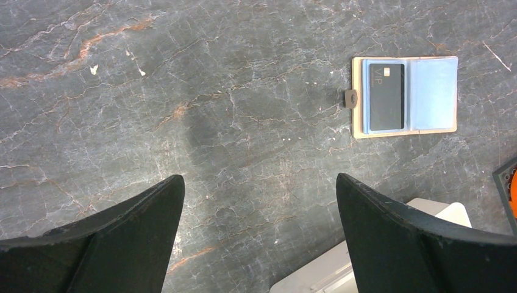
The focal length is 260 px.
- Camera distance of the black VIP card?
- 342 millimeters
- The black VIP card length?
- 85 millimeters
